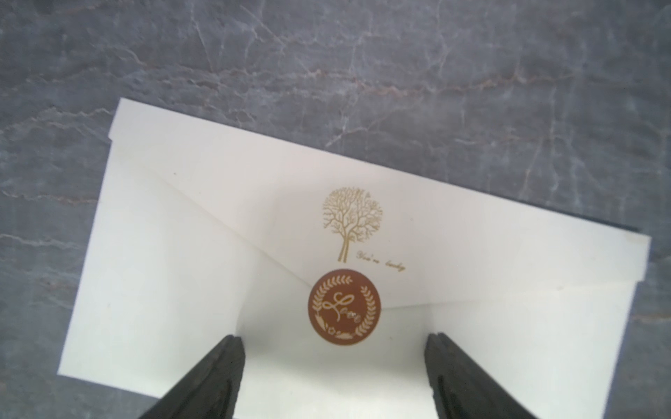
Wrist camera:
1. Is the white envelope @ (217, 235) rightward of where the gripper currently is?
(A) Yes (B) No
(B)
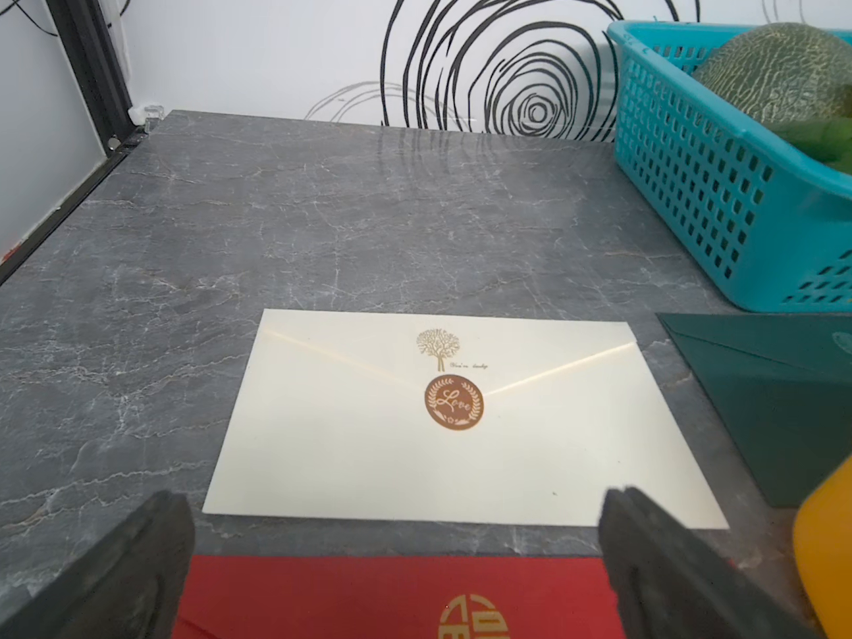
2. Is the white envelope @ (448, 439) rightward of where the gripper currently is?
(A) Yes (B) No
(A)
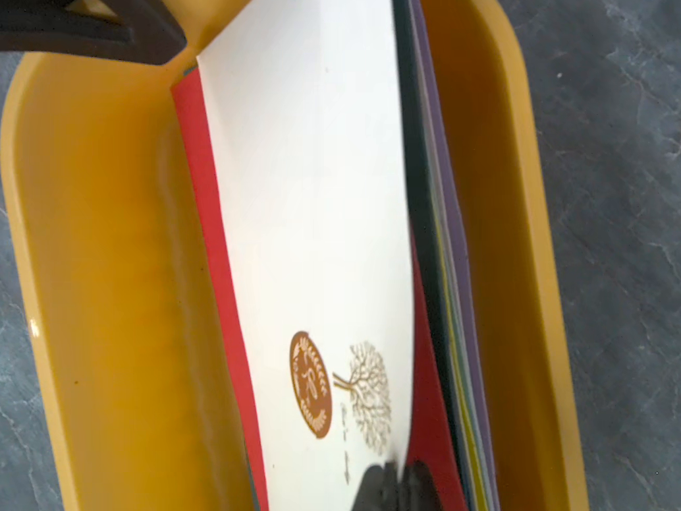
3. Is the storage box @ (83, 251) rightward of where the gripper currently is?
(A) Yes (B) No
(B)
